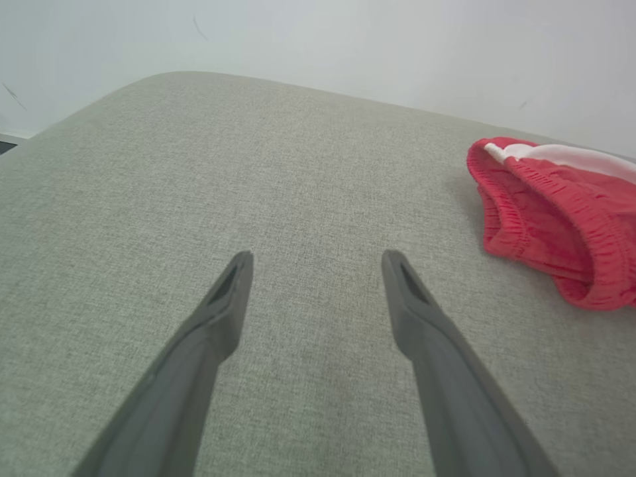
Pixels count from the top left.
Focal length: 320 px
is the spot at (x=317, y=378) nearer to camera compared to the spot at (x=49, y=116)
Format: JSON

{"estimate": true}

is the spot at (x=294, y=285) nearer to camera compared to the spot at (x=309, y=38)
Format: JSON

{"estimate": true}

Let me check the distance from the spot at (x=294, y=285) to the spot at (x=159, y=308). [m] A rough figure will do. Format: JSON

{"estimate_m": 0.07}

